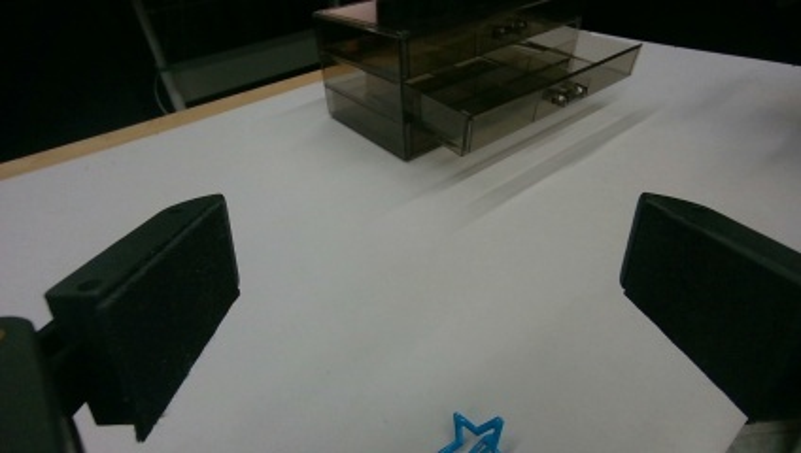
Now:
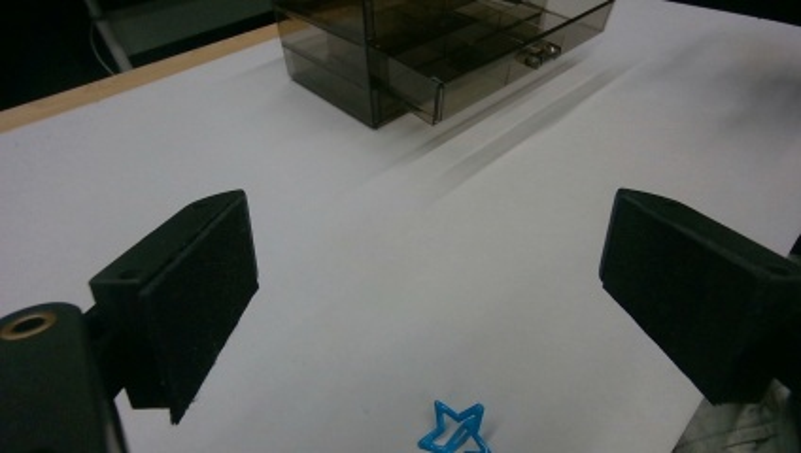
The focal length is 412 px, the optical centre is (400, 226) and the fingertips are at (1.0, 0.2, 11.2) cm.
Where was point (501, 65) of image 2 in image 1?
[529, 104]
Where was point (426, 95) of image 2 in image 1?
[456, 129]
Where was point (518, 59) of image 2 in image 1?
[545, 98]
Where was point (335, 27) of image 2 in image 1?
[374, 68]
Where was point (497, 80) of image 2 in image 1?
[526, 117]
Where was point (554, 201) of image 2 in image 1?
[582, 230]
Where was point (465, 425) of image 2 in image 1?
[484, 439]
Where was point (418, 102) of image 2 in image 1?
[450, 137]
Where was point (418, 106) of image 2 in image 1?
[450, 140]
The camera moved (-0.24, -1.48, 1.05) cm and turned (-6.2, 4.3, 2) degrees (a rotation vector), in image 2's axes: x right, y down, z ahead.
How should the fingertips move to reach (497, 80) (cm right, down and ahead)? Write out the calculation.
Match in image 1: (526, 117)
Lens distortion: small
With the camera's turn undone = (526, 117) rotated by (6.2, -4.3, -2) degrees = (492, 66)
Parallax in y = 66 − 80 = -14 px
Pixels from centre = 66 − 226 = -160 px
Depth = (focal length × move down − pixels from centre × move ahead) ÷ parallax = (412 × (-1.48) − (-160) × 1.05) ÷ (-14) = (-609.76 − (-168)) ÷ (-14) = -441.76 ÷ (-14) = 31.6 cm
Right of the camera = (x − centre x) × depth ÷ focal length = (497 − 400) × 31.6 ÷ 412 = 7.4 cm
Down from the camera = (y − centre y) × depth ÷ focal length = (80 − 226) × 31.6 ÷ 412 = -11.2 cm
Offset = (right, down, depth) − fingertips = (7.4, -11.2, 31.6) − (1.0, 0.2, 11.2) = (6.4, -11.4, 20.4) cm
Between the fingers? no
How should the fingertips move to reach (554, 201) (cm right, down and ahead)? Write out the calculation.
Match in image 1: (582, 230)
Lens distortion: small
With the camera's turn undone = (582, 230) rotated by (6.2, -4.3, -2) degrees = (546, 180)
Parallax in y = 180 − 201 = -21 px
Pixels from centre = 180 − 226 = -46 px
Depth = (focal length × move down − pixels from centre × move ahead) ÷ parallax = (412 × (-1.48) − (-46) × 1.05) ÷ (-21) = (-609.76 − (-48.3)) ÷ (-21) = -561.46 ÷ (-21) = 26.7 cm
Right of the camera = (x − centre x) × depth ÷ focal length = (554 − 400) × 26.7 ÷ 412 = 10.0 cm
Down from the camera = (y − centre y) × depth ÷ focal length = (201 − 226) × 26.7 ÷ 412 = -1.6 cm
Offset = (right, down, depth) − fingertips = (10.0, -1.6, 26.7) − (1.0, 0.2, 11.2) = (9.0, -1.8, 15.5) cm
Between the fingers? no
